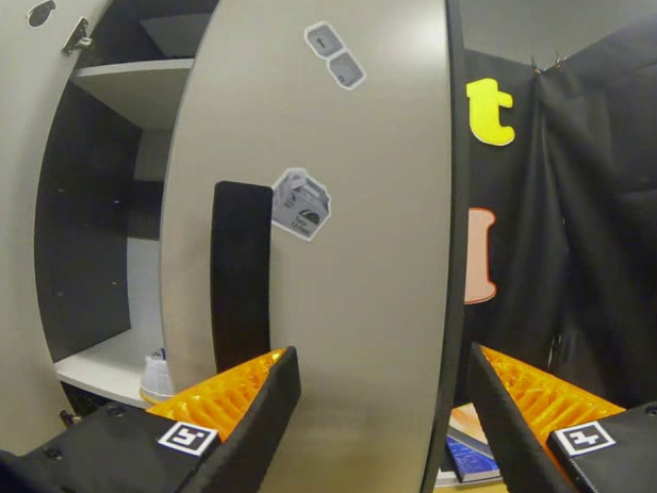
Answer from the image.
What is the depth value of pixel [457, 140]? Approx. 0.314 metres.
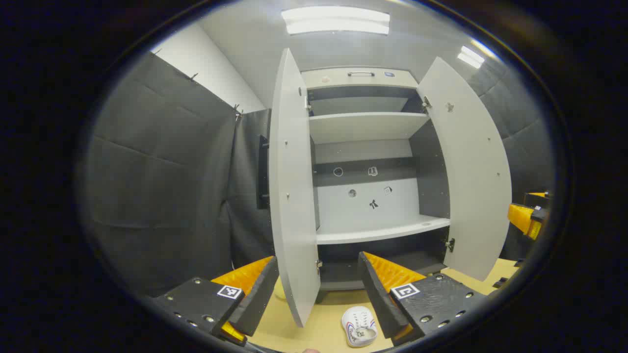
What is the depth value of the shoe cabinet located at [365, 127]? Approx. 0.652 metres.
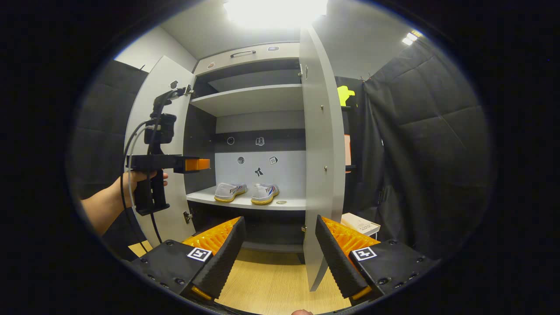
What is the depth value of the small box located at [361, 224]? Approx. 0.560 metres.
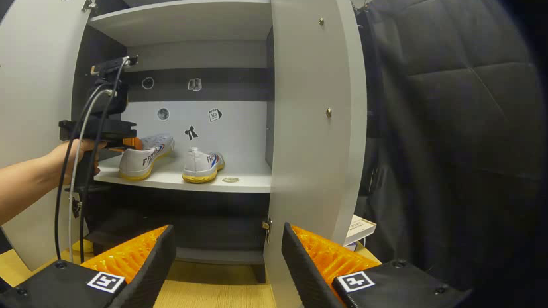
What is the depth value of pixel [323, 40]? Approx. 0.168 metres.
